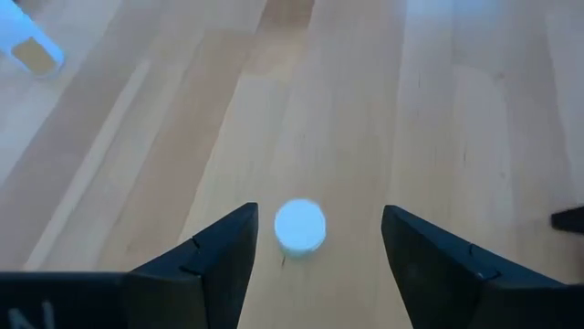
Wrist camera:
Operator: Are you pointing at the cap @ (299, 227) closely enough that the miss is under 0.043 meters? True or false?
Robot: True
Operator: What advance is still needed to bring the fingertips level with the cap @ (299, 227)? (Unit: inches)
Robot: Around 1.3 inches to go.
